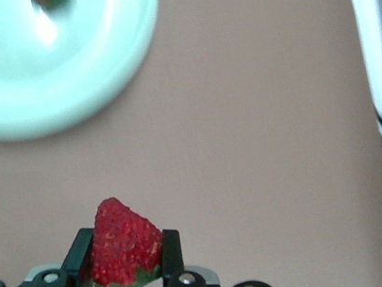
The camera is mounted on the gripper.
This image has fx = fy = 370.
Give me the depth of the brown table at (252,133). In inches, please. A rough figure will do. 12in
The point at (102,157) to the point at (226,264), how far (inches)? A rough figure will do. 5in
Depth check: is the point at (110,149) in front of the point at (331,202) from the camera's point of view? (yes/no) yes
